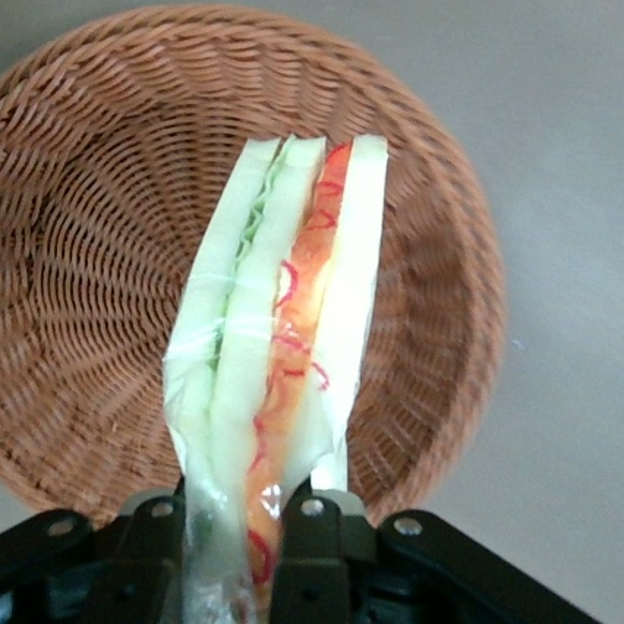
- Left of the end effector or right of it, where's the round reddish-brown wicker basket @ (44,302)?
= left
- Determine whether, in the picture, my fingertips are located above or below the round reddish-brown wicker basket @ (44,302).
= below
